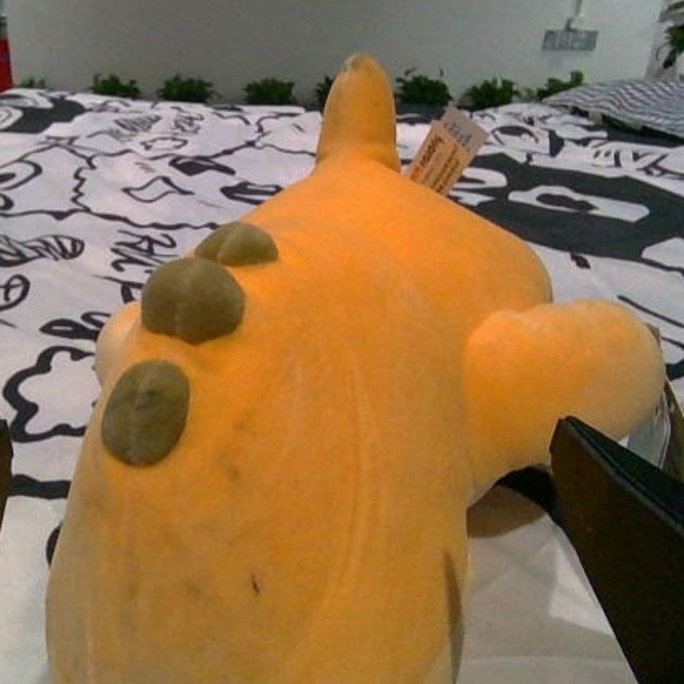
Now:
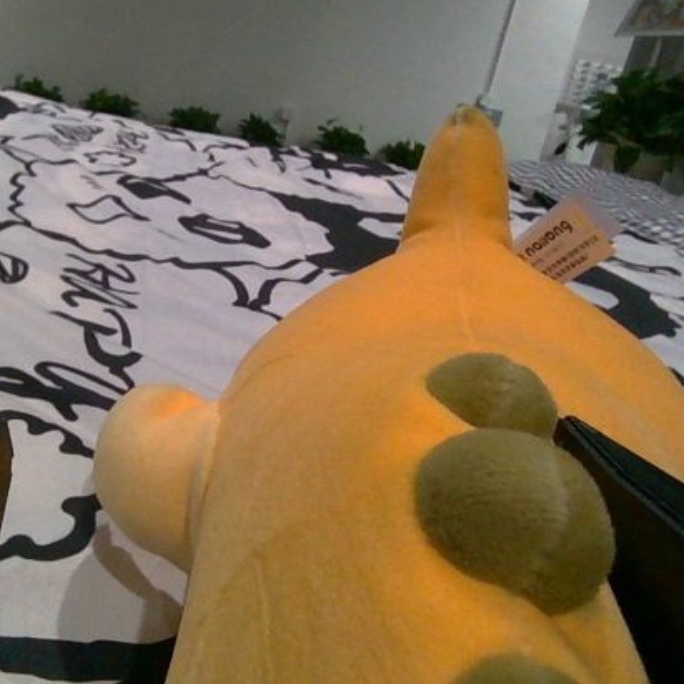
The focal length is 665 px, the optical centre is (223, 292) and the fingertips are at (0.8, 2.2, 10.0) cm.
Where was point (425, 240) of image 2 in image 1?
[319, 167]
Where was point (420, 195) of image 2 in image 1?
[323, 134]
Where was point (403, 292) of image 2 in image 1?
[273, 206]
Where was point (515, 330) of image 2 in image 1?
[327, 220]
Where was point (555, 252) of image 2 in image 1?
[438, 161]
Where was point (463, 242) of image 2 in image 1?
[342, 164]
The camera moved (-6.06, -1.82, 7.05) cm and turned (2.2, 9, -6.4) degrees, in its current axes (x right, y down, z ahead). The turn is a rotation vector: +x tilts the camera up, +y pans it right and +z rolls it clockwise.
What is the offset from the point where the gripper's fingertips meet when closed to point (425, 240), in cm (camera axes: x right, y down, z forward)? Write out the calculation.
Match in image 1: (319, 167)
Lens distortion: small
Without the rotation = (319, 167) rotated by (-2.2, -9, 6.4) degrees = (225, 200)
Parallax in x = 225 - 425 = -200 px
Pixels from centre = 225 - 223 = 2 px
Depth = (focal length * move right - pixels from centre * move ahead) / parallax = (665 * (-6.06) - 2 * 7.05) / (-200) = (-4029.9 - 14.1) / (-200) = -4044 / (-200) = 20.2 cm
Right of the camera = (x - centre x) * depth / focal length = (425 - 223) * 20.2 / 665 = 6.1 cm
Down from the camera = (y - centre y) * depth / focal length = (240 - 292) * 20.2 / 665 = -1.6 cm
From the fingertips = (right, down, depth) - fingertips = (6.1, -1.6, 20.2) - (0.8, 2.2, 10.0) = (5.3, -3.8, 10.2) cm
Between the fingers? no
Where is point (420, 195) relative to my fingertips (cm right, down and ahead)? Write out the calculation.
Match in image 1: (323, 134)
Lens distortion: small
Without the rotation = (323, 134) rotated by (-2.2, -9, 6.4) degrees = (233, 169)
Parallax in x = 233 - 420 = -187 px
Pixels from centre = 233 - 223 = 10 px
Depth = (focal length * move right - pixels from centre * move ahead) / parallax = (665 * (-6.06) - 10 * 7.05) / (-187) = (-4029.9 - 70.5) / (-187) = -4100.4 / (-187) = 21.9 cm
Right of the camera = (x - centre x) * depth / focal length = (420 - 223) * 21.9 / 665 = 6.5 cm
Down from the camera = (y - centre y) * depth / focal length = (195 - 292) * 21.9 / 665 = -3.2 cm
From the fingertips = (right, down, depth) - fingertips = (6.5, -3.2, 21.9) - (0.8, 2.2, 10.0) = (5.7, -5.4, 11.9) cm
Between the fingers? no
